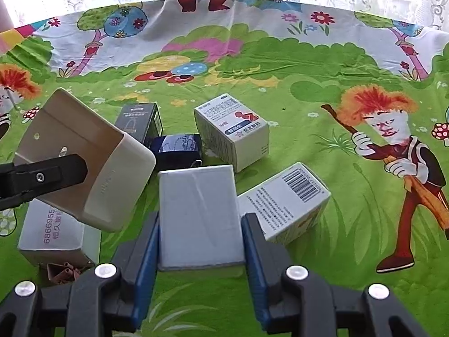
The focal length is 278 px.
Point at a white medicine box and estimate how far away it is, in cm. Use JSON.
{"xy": [232, 130], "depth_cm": 24.0}
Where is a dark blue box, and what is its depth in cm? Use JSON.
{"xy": [177, 147], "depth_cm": 25.7}
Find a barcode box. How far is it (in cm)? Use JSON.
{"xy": [289, 202], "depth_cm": 18.3}
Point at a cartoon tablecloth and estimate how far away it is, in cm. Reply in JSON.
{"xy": [353, 258], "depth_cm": 18.1}
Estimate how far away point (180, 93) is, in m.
0.37
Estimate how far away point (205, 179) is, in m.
0.12
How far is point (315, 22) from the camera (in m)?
0.44
